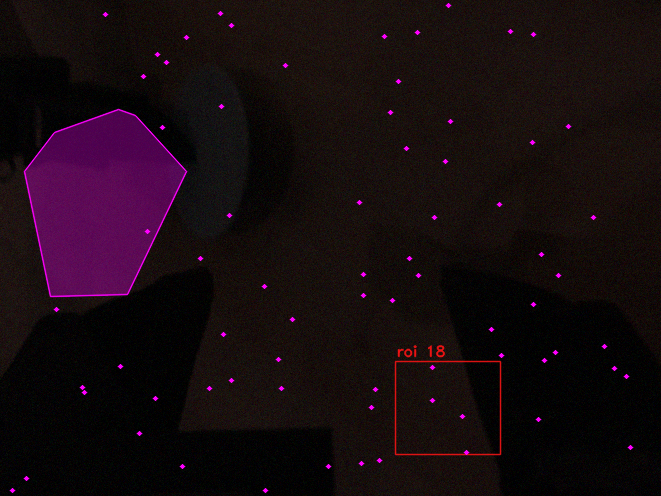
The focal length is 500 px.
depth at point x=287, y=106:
33.1 centimeters
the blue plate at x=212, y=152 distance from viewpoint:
34.0 centimeters
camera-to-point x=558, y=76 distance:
25.2 centimeters
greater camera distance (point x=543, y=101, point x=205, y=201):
point x=205, y=201
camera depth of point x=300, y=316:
35.0 centimeters
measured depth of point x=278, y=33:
32.6 centimeters
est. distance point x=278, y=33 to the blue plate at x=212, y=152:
8.9 centimeters
